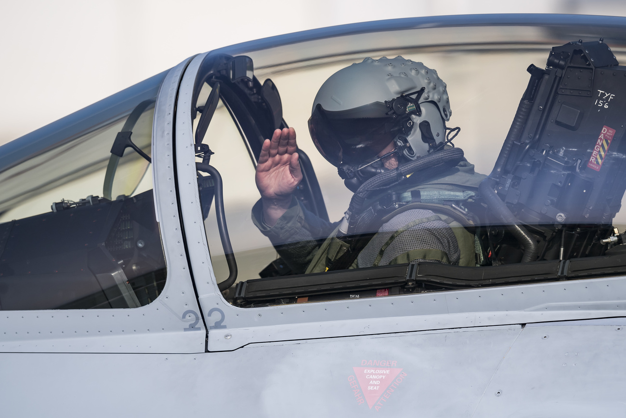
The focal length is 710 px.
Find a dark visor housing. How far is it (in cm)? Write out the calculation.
Position in the image: (352, 133)
Edge pixels: (311, 137), (399, 127)
Size in the image = sqrt((399 - 311)**2 + (137 - 127)**2) = 89 px
Actual size ~ 22.3 cm
Depth = focal length * actual size / size in the image = 710 * 22.3 / 89 = 177.9 cm
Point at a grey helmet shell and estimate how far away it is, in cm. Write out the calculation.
Position in the image: (388, 89)
Edge pixels: (327, 80), (450, 110)
Size in the image = sqrt((450 - 327)**2 + (110 - 80)**2) = 127 px
Actual size ~ 32.3 cm
Depth = focal length * actual size / size in the image = 710 * 32.3 / 127 = 180.6 cm
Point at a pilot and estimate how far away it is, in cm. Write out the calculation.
Position in the image: (378, 175)
Edge pixels: (286, 261), (448, 103)
Size in the image = sqrt((448 - 286)**2 + (261 - 103)**2) = 226 px
Actual size ~ 54.6 cm
Depth = focal length * actual size / size in the image = 710 * 54.6 / 226 = 171.5 cm
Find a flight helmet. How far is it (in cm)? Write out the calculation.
Position in the image: (379, 113)
Edge pixels: (311, 133), (446, 94)
Size in the image = sqrt((446 - 311)**2 + (133 - 94)**2) = 141 px
Actual size ~ 35.4 cm
Depth = focal length * actual size / size in the image = 710 * 35.4 / 141 = 178.3 cm
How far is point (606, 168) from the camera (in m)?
1.56
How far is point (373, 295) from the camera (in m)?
1.48
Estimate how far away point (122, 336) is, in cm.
149.0
